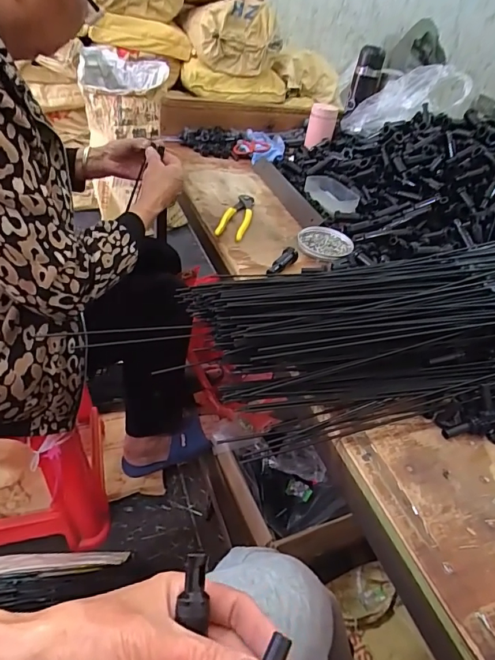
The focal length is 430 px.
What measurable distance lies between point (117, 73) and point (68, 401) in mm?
1635

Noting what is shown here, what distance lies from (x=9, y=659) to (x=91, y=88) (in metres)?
1.901

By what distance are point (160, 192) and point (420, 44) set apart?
2.221 meters

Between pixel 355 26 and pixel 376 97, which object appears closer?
pixel 376 97

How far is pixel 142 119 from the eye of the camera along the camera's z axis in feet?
5.638

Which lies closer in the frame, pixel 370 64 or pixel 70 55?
pixel 370 64

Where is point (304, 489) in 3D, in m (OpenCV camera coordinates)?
(0.126, 0.351, 0.956)

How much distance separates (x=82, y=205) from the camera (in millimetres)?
2151

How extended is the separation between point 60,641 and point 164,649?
1.99 inches

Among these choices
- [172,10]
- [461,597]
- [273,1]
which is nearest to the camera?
[461,597]

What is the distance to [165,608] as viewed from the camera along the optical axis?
238 millimetres

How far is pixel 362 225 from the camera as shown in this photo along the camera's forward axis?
2.480 feet

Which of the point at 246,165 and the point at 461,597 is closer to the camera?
the point at 461,597

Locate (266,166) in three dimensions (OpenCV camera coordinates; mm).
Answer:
(42, -355, 944)

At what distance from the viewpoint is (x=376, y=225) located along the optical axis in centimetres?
74.7

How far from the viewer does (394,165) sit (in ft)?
2.740

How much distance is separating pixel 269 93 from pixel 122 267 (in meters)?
1.682

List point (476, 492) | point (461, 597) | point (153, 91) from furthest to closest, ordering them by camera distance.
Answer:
point (153, 91) → point (476, 492) → point (461, 597)

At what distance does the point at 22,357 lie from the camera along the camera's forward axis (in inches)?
25.26

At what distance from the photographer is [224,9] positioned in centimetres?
178.3

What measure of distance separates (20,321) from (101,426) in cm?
67.5

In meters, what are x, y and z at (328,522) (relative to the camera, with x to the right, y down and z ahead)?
(0.165, 0.391, 0.883)

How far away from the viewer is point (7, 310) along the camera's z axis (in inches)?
24.39
